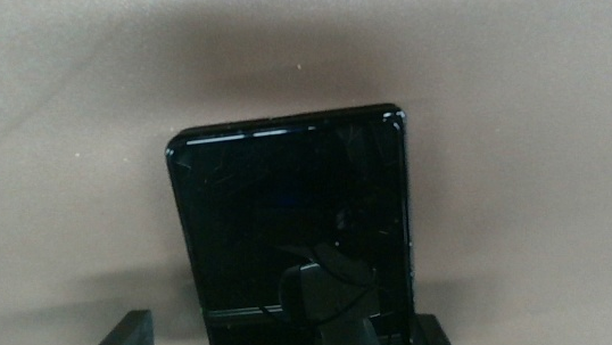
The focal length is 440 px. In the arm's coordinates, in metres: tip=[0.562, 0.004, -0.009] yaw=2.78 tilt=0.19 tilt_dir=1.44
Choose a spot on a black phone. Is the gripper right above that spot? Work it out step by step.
Black phone: at (271, 189)
Going straight down, the gripper lands at: (286, 323)
Error right in the image ≈ -0.002 m
Error up in the image ≈ 0.059 m
Image right, in the arm's axes = (cos(yaw), sin(yaw)) = (cos(2.78), sin(2.78)) = (-0.935, 0.354)
Image up, in the arm's axes = (-sin(yaw), cos(yaw)) = (-0.354, -0.935)
Move = error right · image right + error up · image up = -0.002 · (-0.935, 0.354) + 0.059 · (-0.354, -0.935) = (-0.019, -0.056) m
Target = tip + move = (0.562, 0.004) + (-0.019, -0.056) = (0.543, -0.052) m
Length of the move = √((-0.019)² + (-0.056)²) = 0.059 m
Lined up (within 0.02 m)? 0.059 ≥ 0.02, so no
